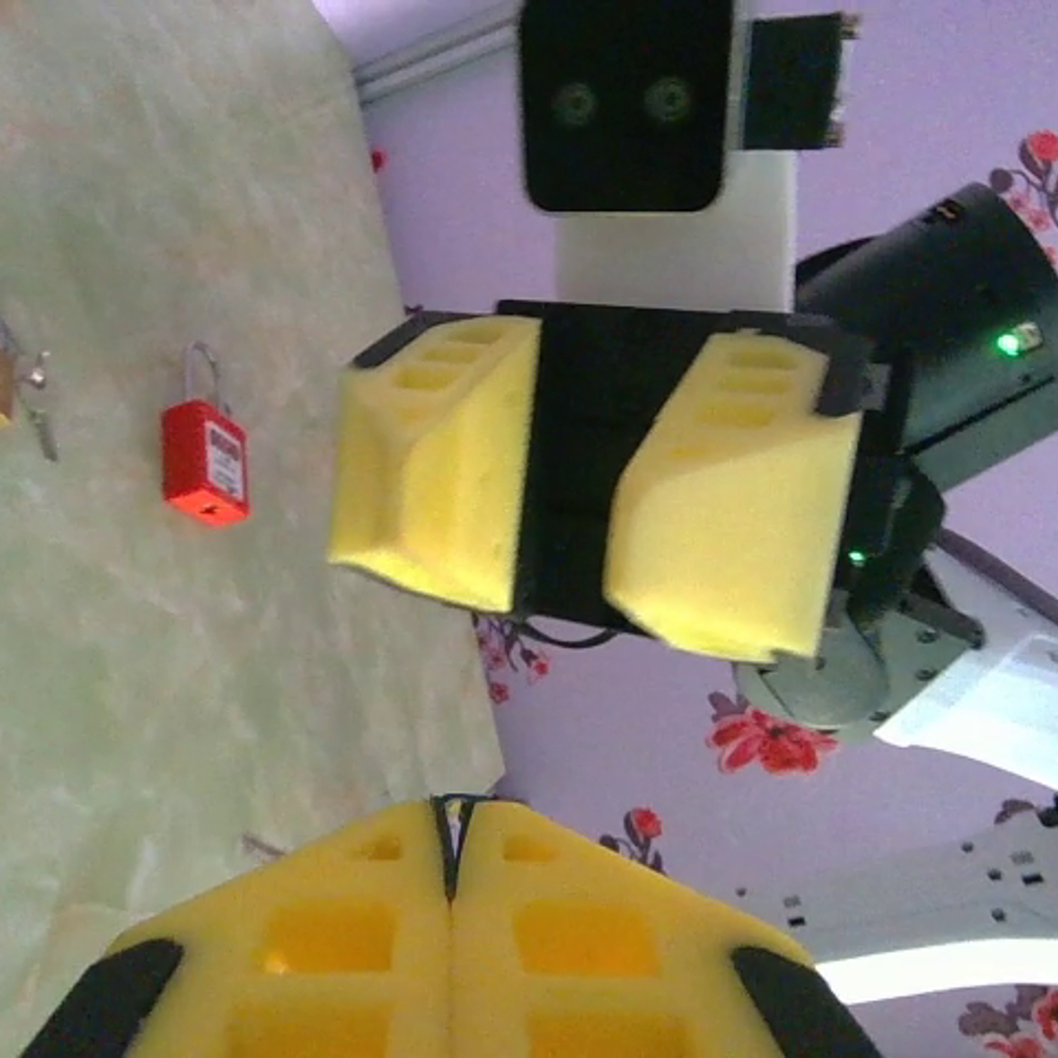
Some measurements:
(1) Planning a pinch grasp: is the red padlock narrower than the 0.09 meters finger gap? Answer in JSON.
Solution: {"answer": true}
